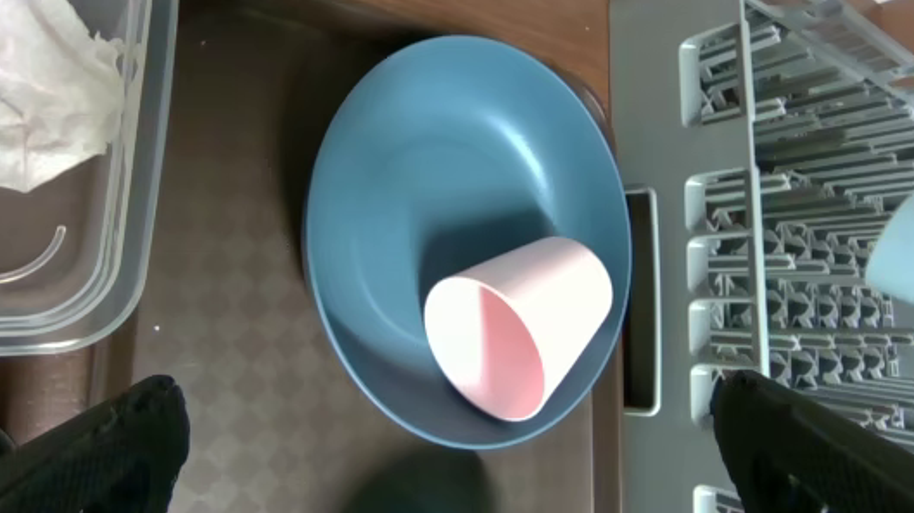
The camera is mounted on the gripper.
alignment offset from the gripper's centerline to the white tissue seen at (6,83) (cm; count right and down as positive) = [-12.8, -3.2]
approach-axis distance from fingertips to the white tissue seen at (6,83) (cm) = 9.0
